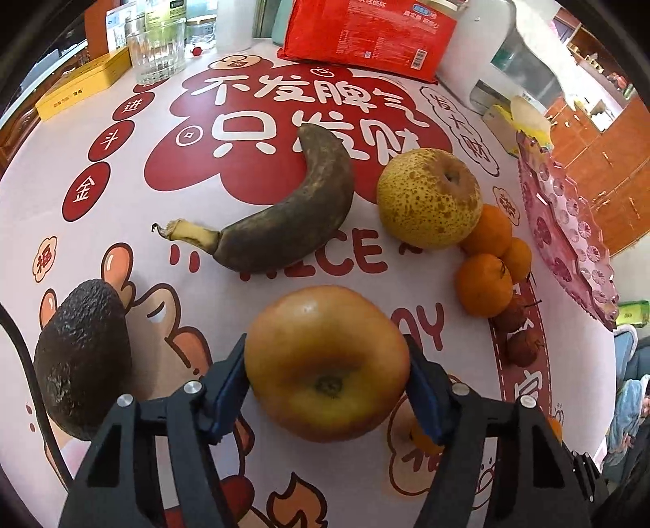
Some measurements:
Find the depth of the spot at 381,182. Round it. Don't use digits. fourteen centimetres
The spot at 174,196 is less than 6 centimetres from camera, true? no
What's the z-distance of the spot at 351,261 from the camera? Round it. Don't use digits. sixteen centimetres
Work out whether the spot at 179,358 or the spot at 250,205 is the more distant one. the spot at 250,205
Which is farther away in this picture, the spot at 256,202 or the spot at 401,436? the spot at 256,202
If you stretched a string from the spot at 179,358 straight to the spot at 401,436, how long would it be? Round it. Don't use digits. thirteen centimetres
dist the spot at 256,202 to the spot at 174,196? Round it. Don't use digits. six centimetres
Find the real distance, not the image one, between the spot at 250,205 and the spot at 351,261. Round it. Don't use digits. eight centimetres
